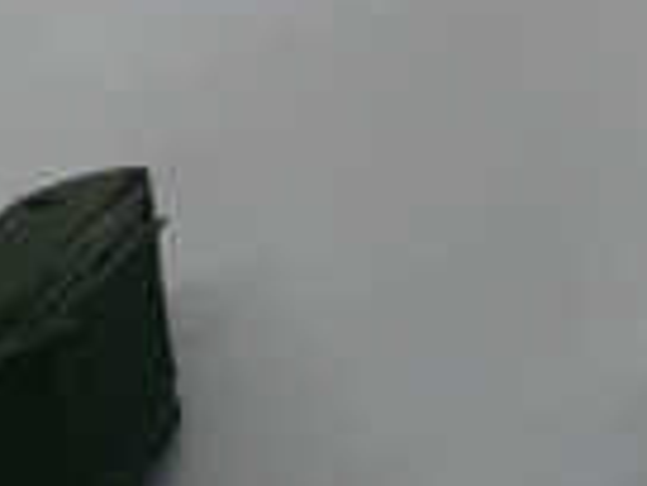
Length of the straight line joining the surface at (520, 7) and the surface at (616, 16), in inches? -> 0.5
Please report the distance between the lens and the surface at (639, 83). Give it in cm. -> 11.6
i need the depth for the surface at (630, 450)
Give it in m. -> 0.098
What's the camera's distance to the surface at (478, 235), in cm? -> 11.0
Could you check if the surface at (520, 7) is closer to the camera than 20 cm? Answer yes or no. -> Yes.
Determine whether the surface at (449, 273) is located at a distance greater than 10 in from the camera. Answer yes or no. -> No.
